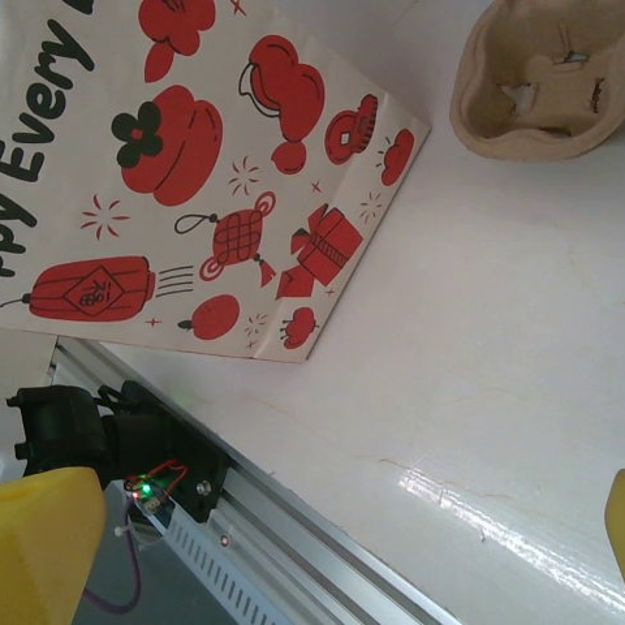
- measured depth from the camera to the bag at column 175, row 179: 0.273 m
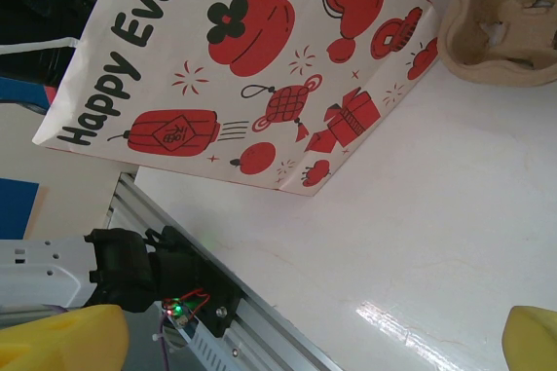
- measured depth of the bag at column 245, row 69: 0.250 m
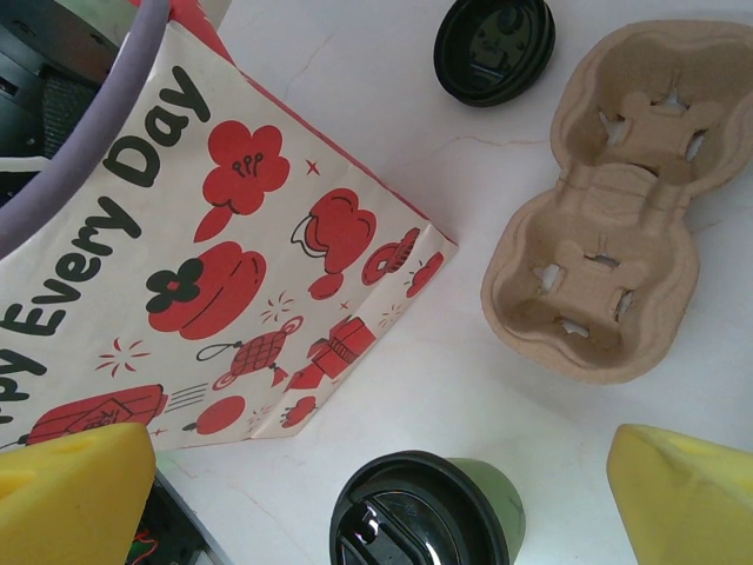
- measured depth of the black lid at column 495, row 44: 0.357 m
